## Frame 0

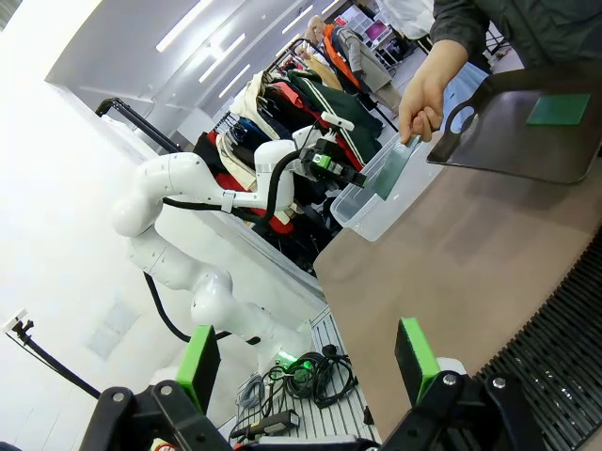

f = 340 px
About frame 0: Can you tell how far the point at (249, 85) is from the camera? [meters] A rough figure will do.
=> About 2.0 meters
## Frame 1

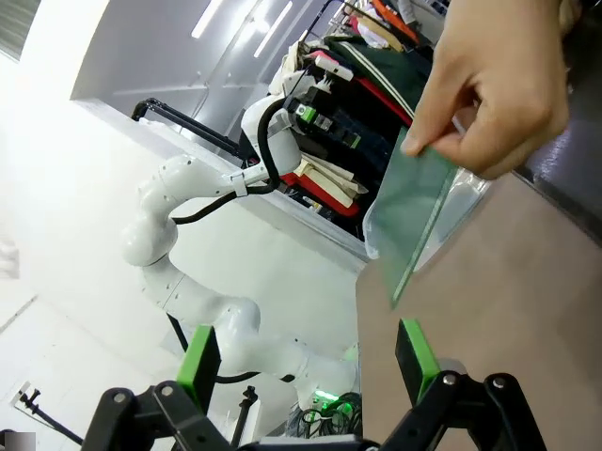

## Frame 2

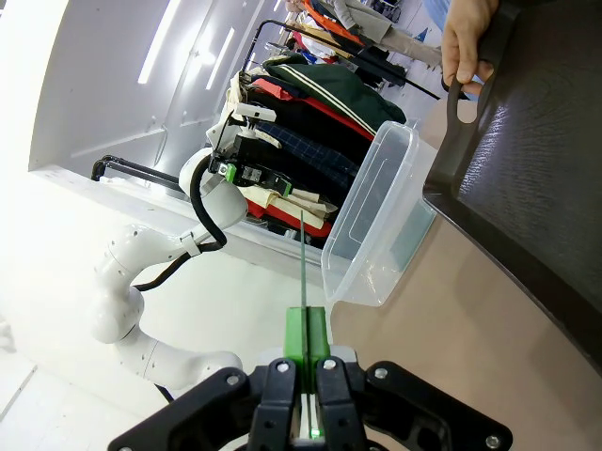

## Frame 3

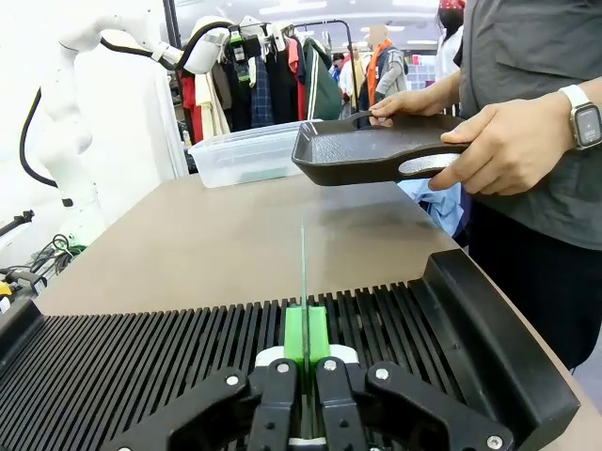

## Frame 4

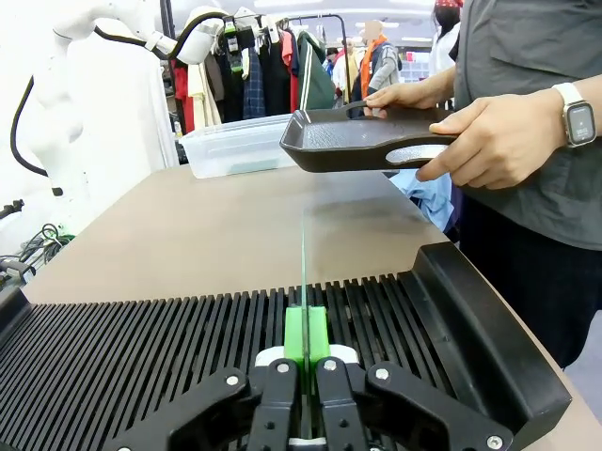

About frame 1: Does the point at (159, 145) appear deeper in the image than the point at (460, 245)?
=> Yes
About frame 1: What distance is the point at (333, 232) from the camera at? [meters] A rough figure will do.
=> About 2.2 meters
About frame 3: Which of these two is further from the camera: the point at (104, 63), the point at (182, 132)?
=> The point at (182, 132)
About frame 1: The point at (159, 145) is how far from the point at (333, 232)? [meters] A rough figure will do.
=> About 1.2 meters
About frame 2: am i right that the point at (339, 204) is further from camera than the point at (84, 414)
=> No
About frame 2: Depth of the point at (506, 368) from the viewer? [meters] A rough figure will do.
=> About 0.3 meters
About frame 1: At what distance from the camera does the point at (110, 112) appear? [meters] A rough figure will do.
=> About 1.9 meters
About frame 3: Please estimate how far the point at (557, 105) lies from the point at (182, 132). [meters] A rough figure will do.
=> About 2.5 meters
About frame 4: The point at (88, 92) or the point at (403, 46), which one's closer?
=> The point at (88, 92)
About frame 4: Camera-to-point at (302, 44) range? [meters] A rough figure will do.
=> About 1.7 meters
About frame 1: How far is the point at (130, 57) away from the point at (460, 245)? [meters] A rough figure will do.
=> About 2.5 meters
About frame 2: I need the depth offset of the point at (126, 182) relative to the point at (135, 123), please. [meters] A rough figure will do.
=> About -1.0 meters
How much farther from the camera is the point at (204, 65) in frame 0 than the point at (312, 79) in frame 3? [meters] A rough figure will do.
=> 2.9 meters
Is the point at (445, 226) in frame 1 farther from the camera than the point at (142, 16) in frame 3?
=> No
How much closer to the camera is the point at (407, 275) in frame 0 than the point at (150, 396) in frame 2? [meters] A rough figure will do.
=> 1.6 meters
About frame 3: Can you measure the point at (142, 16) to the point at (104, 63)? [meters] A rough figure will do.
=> About 1.2 meters
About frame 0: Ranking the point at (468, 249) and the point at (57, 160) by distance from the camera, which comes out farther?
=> The point at (57, 160)
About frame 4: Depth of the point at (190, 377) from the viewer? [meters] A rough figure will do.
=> About 0.2 meters
